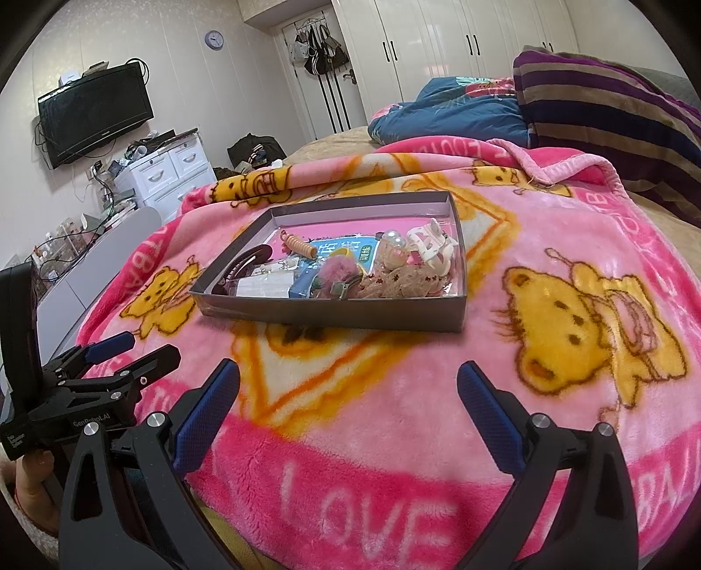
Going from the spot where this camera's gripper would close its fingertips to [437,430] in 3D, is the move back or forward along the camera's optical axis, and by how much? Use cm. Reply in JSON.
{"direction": "forward", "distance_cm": 2.4}

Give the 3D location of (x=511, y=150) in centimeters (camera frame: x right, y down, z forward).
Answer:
(33.2, -28.3, 42.1)

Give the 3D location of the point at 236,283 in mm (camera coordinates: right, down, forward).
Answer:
(-134, -7, 302)

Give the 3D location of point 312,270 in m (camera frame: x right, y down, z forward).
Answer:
(-0.037, -0.019, 0.270)

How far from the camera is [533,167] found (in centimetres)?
38.7

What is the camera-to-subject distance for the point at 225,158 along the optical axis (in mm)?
1969

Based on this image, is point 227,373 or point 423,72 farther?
point 423,72

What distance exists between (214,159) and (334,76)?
6.013 feet

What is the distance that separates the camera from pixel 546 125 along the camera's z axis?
40.0cm

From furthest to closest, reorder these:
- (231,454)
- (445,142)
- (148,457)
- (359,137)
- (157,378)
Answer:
1. (359,137)
2. (445,142)
3. (231,454)
4. (157,378)
5. (148,457)

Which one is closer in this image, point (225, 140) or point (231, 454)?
point (231, 454)

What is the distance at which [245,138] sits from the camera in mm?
2010

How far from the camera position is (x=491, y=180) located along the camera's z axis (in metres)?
0.426

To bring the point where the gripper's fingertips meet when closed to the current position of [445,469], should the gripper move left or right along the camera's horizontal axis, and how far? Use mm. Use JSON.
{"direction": "right", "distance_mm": 59}

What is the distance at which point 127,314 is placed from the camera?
1.157ft

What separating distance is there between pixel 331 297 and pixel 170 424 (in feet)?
0.570

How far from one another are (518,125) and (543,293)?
1.728 ft

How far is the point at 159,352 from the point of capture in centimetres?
14.4

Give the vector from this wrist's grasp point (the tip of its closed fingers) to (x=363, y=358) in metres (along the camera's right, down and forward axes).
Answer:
(0.011, 0.020, 0.086)

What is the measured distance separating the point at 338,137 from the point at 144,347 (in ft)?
4.545

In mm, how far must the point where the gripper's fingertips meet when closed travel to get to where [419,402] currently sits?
79

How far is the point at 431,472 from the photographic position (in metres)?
0.133

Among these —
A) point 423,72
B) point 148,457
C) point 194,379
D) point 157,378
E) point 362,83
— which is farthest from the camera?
point 362,83

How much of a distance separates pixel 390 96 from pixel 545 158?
7.695ft

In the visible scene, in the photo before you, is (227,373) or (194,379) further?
(194,379)

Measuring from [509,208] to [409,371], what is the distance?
0.308 meters

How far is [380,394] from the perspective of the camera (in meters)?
0.188
